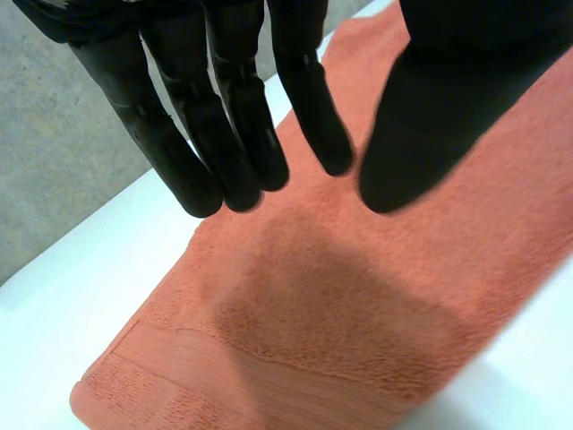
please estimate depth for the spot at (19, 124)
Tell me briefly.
It's roughly 52.3 cm from the lens.
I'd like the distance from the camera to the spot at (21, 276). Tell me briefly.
That's 55.1 cm.
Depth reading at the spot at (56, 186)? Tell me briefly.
It's roughly 57.2 cm from the lens.
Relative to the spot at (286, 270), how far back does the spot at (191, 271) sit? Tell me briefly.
About 5.5 cm.
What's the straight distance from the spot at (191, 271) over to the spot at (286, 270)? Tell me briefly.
Looks like 9.7 cm.
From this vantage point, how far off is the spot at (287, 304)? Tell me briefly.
21.7 cm, roughly.
